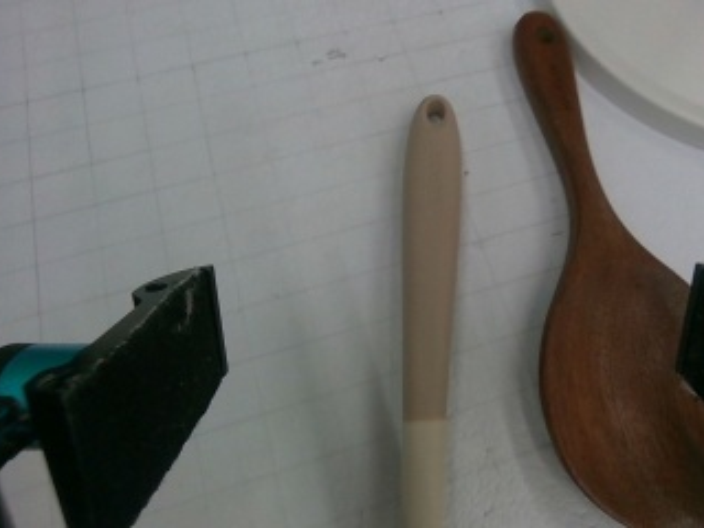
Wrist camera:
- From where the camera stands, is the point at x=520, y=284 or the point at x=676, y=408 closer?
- The point at x=676, y=408 is closest.
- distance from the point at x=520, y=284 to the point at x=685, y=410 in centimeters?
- Roughly 6.8 centimeters in a straight line.
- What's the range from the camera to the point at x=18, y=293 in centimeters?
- Close to 19.1 centimeters.
